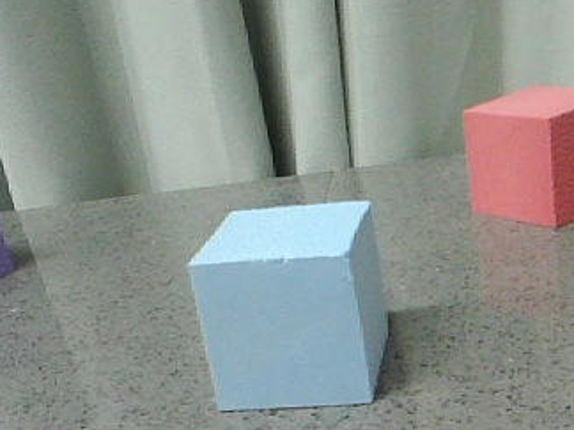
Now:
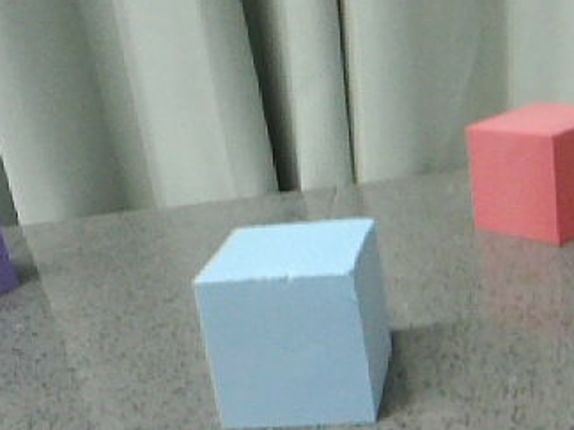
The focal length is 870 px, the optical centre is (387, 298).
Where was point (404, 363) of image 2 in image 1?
[401, 344]
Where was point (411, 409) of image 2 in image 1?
[408, 390]
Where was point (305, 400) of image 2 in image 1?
[302, 381]
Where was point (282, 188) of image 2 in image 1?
[278, 173]
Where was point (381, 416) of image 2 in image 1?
[378, 397]
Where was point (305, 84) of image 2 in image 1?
[301, 68]
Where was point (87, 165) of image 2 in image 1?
[83, 151]
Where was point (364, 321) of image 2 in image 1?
[360, 301]
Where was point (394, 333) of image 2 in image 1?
[390, 315]
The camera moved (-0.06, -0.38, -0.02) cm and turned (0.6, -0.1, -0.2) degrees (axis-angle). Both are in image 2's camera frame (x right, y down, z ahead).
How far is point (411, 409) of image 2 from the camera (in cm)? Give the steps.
In image 1: (408, 390)
Lens distortion: small
With the camera's turn undone = (408, 390) rotated by (-0.6, 0.1, 0.2) degrees = (409, 399)
Parallax in y = 399 - 409 = -10 px
Pixels from centre = 399 - 298 = 101 px
Depth = (focal length * move down - pixels from centre * move ahead) / parallax = (870 * (-0.38) - 101 * (-0.02)) / (-10) = (-330.6 - (-2.02)) / (-10) = -328.58 / (-10) = 32.9 cm
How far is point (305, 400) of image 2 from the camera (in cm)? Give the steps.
In image 1: (302, 381)
Lens distortion: small
With the camera's turn undone = (302, 381) rotated by (-0.6, 0.1, 0.2) degrees = (303, 390)
Parallax in y = 390 - 400 = -10 px
Pixels from centre = 390 - 298 = 92 px
Depth = (focal length * move down - pixels from centre * move ahead) / parallax = (870 * (-0.38) - 92 * (-0.02)) / (-10) = (-330.6 - (-1.84)) / (-10) = -328.76 / (-10) = 32.9 cm
